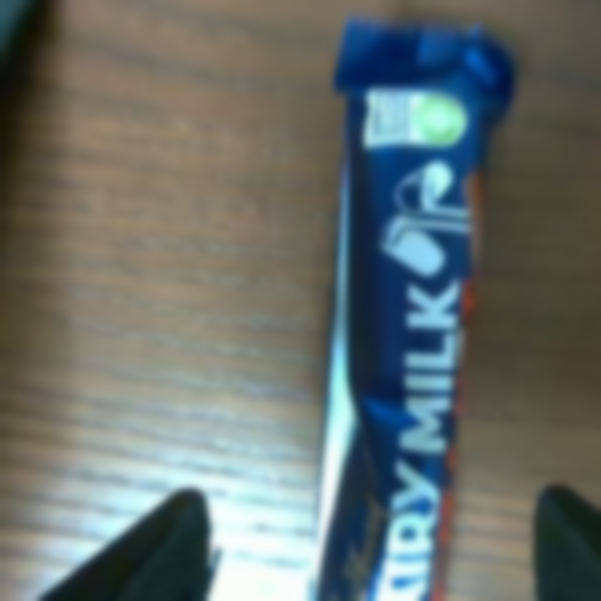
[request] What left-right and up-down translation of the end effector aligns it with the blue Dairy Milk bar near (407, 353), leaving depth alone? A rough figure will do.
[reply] 8 millimetres right and 16 millimetres up
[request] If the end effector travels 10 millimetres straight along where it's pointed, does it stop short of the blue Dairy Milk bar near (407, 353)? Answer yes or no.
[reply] yes
